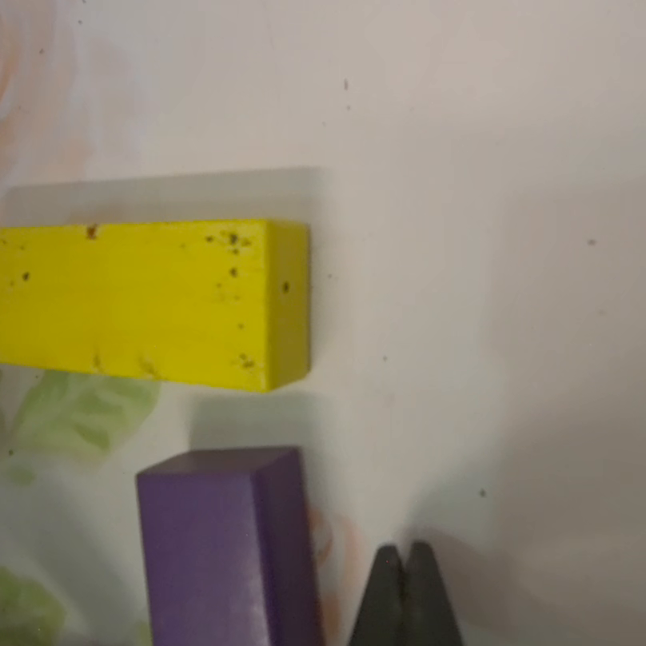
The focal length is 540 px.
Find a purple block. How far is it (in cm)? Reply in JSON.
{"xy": [221, 503], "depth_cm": 9.8}
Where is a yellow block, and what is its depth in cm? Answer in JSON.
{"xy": [162, 300], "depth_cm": 10.3}
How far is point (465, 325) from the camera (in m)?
0.097
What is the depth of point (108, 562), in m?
0.128
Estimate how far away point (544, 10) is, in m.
0.091
